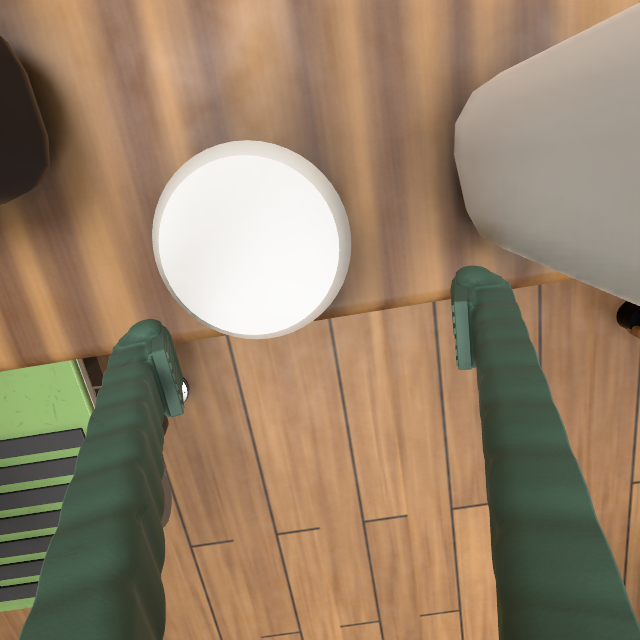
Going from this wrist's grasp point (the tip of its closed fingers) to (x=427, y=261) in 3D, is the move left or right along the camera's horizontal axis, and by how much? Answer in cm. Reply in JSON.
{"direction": "right", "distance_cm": 7.0}

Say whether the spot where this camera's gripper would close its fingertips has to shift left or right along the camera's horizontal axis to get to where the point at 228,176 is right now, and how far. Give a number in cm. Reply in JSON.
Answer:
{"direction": "left", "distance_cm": 3.3}

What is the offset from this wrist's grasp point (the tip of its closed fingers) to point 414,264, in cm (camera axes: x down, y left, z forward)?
(-3.9, -6.2, 4.6)

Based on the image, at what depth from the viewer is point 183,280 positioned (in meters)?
0.193

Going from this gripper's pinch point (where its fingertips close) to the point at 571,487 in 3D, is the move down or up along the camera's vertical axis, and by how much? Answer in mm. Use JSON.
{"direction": "down", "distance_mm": 27}

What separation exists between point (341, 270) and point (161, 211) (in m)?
0.080

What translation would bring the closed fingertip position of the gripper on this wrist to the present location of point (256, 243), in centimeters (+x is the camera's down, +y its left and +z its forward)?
(-3.7, 2.3, -4.5)

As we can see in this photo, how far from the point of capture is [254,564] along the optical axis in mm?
1363

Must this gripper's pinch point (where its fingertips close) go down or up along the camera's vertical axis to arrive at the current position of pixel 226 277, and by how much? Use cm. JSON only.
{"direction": "up", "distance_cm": 2.3}

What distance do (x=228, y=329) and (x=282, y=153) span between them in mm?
79

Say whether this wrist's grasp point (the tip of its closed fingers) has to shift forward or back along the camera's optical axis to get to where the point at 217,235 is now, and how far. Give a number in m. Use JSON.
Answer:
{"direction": "back", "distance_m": 0.046}

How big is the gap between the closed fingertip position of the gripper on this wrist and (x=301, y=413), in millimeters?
996

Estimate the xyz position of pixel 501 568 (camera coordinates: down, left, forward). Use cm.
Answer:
(4.1, -3.0, 7.4)

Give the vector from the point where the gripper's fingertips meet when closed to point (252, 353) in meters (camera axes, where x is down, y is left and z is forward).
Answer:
(0.080, 0.168, 0.906)

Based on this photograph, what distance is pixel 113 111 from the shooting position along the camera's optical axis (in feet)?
0.816

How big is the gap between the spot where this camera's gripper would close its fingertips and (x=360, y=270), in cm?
6.5

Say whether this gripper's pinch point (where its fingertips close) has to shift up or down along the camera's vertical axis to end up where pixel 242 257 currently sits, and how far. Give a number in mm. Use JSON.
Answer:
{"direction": "up", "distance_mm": 31}

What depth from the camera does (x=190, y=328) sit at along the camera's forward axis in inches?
11.44

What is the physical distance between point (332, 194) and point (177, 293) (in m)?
0.079

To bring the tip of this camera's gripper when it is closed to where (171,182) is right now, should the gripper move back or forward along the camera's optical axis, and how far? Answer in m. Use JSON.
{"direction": "back", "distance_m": 0.047}
